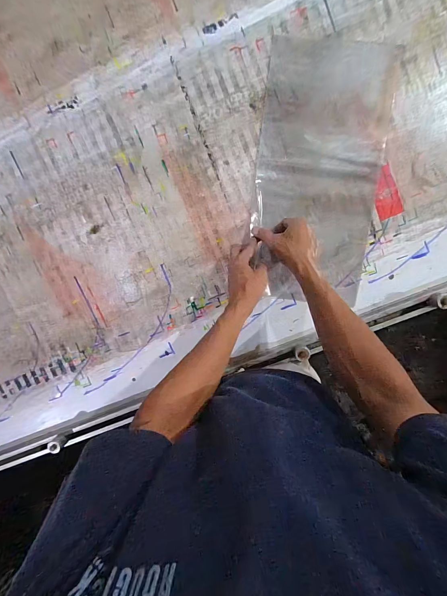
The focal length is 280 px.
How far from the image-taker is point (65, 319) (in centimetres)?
64.1

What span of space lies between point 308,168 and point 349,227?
14.7cm

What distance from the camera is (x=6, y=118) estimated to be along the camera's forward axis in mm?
602

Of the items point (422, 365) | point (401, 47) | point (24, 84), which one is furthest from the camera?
point (422, 365)

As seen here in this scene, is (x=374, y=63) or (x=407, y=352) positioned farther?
(x=407, y=352)

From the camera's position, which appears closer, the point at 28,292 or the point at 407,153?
the point at 407,153

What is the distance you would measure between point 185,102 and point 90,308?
1.550ft

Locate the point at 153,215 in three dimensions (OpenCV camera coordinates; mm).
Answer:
(-147, -173, 606)

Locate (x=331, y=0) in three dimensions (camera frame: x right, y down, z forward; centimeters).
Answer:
(20.1, -54.8, 53.3)

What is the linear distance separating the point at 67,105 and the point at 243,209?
41.0 cm

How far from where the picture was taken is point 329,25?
536mm

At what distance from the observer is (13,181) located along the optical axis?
0.619m

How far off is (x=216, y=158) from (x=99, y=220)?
28.0cm

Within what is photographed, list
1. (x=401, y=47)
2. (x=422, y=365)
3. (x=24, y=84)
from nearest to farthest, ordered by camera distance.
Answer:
(x=401, y=47), (x=24, y=84), (x=422, y=365)

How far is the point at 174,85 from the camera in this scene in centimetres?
57.1

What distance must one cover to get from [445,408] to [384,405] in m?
1.282

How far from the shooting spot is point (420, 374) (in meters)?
1.319

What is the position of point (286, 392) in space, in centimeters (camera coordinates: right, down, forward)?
(9.1, 13.6, 39.1)

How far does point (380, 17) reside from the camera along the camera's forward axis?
527 mm

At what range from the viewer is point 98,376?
0.654 m

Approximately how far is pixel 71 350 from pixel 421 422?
2.196 feet

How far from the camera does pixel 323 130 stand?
0.561 m
